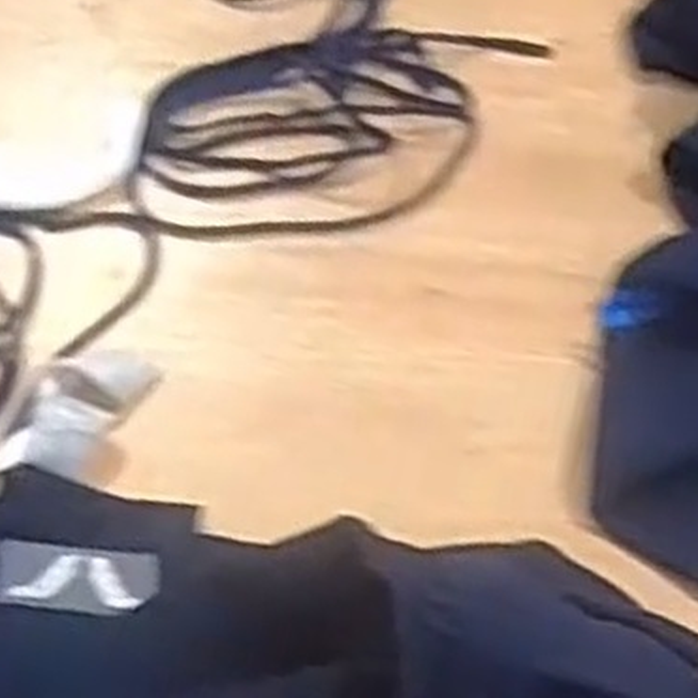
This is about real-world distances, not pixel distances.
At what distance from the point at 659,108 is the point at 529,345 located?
0.471 ft

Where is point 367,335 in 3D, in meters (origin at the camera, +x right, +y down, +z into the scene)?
(0.008, -0.006, 0.620)

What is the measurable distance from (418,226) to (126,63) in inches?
6.58

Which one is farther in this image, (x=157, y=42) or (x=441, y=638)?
(x=157, y=42)

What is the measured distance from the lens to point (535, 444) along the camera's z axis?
1.910 feet

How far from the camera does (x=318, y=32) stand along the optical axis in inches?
27.81

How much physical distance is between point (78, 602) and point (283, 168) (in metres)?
0.247

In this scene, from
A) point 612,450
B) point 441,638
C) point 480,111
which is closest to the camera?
point 441,638

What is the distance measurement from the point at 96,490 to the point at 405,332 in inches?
5.79

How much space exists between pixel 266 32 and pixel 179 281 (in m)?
0.148

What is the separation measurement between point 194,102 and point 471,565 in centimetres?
31.0

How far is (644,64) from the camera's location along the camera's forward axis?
0.681 meters

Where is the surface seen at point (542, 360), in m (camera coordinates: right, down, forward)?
(0.081, 0.005, 0.604)

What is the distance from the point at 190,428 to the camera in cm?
59.8

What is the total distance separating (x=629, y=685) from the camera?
17.75 inches

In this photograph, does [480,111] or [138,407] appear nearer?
[138,407]

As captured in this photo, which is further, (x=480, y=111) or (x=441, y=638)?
(x=480, y=111)

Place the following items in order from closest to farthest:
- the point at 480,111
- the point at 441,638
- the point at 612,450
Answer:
the point at 441,638
the point at 612,450
the point at 480,111

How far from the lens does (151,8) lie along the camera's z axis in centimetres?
71.4

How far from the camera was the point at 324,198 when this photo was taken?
0.659m

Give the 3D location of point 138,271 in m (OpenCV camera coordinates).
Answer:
(-0.094, -0.035, 0.640)

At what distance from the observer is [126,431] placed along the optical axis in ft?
1.947

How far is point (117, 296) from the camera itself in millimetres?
633
